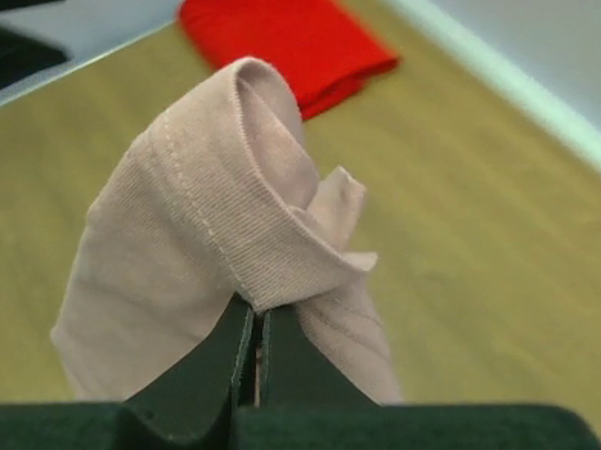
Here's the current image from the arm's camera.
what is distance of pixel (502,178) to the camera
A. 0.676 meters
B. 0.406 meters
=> A. 0.676 meters
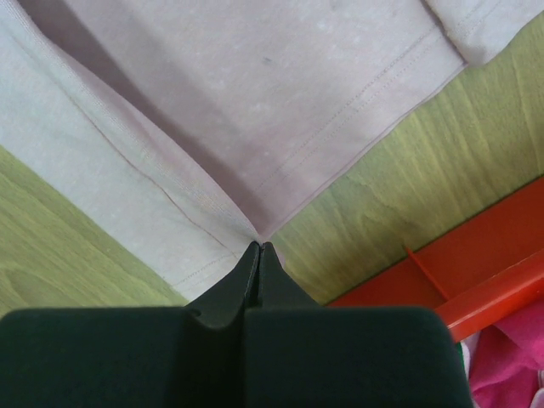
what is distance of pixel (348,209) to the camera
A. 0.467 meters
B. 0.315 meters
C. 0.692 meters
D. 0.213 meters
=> D. 0.213 meters
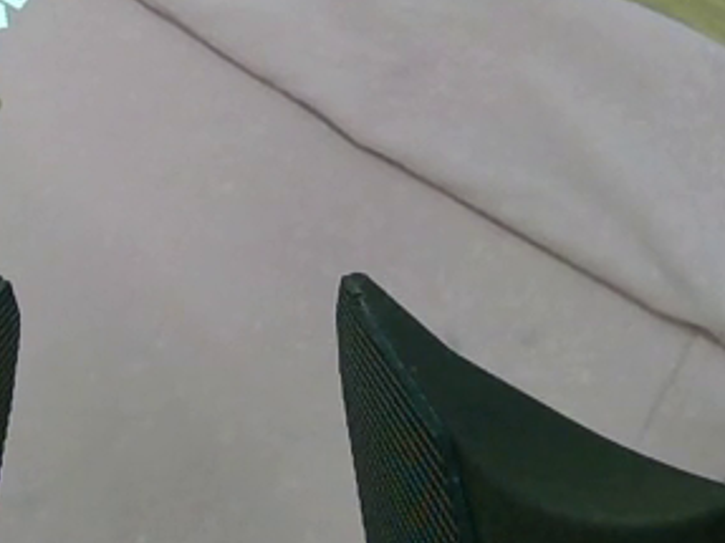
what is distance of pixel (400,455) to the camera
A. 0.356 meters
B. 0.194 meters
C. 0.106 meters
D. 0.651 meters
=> C. 0.106 meters
